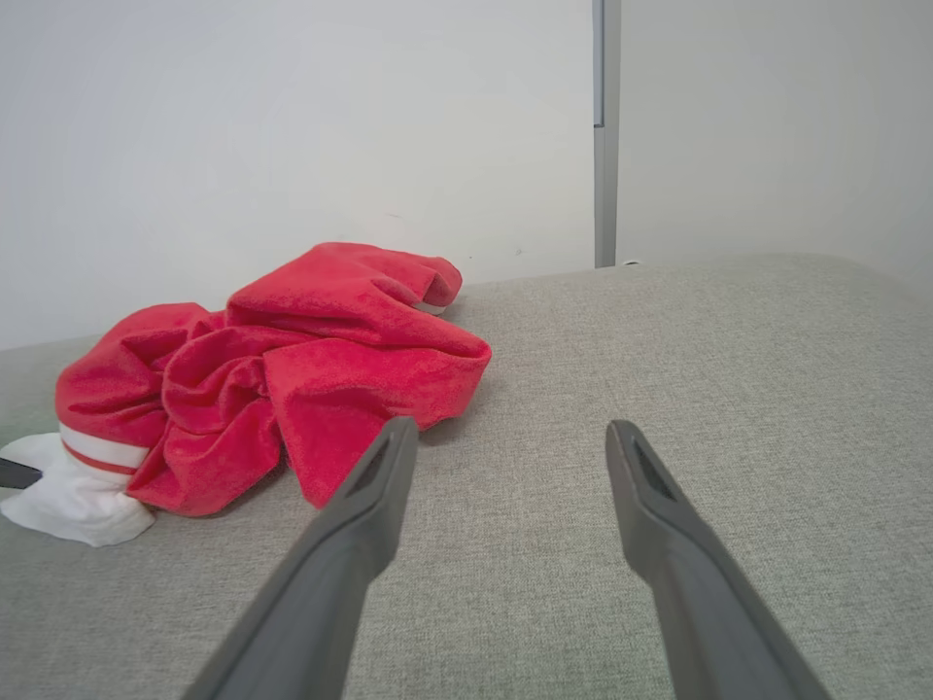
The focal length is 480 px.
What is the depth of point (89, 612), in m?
0.189
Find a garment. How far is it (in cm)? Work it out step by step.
Pixel: (206, 392)
Endpoints: (77, 464), (455, 326)
Size in pixels = √((455 - 77)² + (464 - 326)²) = 402 px
True size ≈ 17.9 cm
Distance = focal length · true size / size in pixels = 480 · 17.9 / 402 = 21.4 cm
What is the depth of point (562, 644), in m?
0.165
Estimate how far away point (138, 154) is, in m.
0.543
